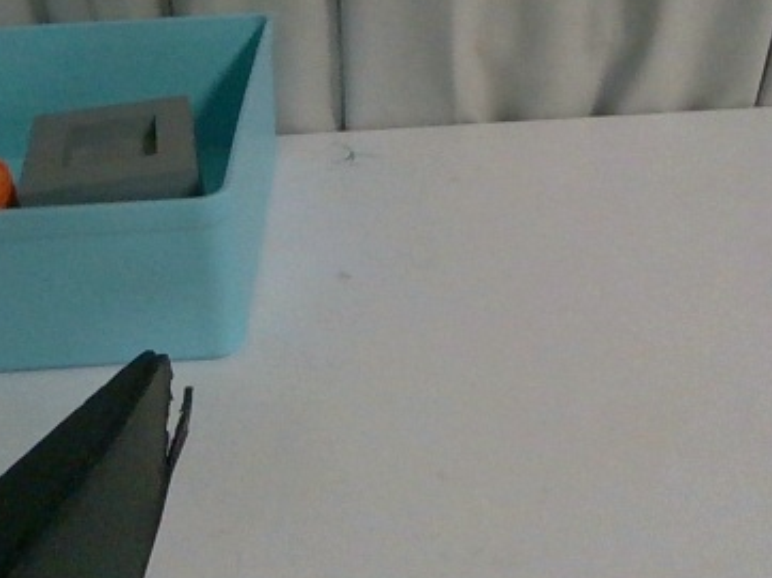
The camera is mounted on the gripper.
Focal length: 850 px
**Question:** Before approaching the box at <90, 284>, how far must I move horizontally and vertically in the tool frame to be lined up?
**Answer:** 15.9 centimeters left, then 17.7 centimeters down

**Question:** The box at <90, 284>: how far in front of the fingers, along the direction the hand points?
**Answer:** about 24.0 centimeters

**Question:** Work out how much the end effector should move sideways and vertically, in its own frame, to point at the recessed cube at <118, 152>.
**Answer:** 16.8 centimeters left, then 15.5 centimeters down

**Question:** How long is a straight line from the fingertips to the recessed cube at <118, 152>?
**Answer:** about 40.0 centimeters

